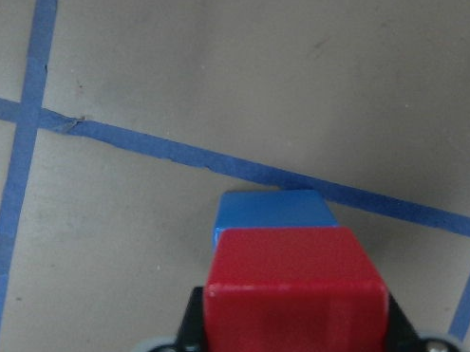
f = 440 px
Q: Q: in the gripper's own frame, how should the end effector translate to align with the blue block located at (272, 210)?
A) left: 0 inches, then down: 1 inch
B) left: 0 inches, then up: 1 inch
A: B
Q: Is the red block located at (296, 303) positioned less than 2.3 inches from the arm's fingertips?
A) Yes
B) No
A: A
